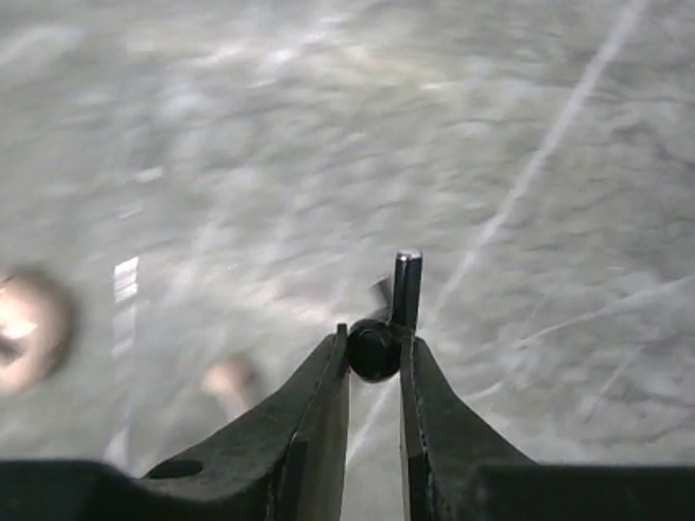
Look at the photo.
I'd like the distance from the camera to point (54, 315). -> About 12.2 in
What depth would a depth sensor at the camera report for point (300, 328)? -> About 11.3 in
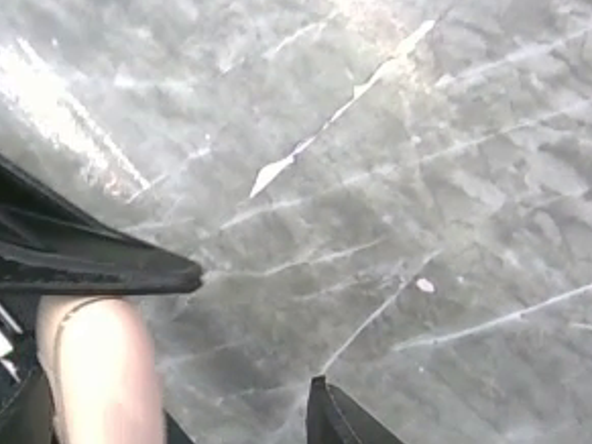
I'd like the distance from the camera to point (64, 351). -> About 6.9 in
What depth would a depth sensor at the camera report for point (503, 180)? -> About 14.4 in
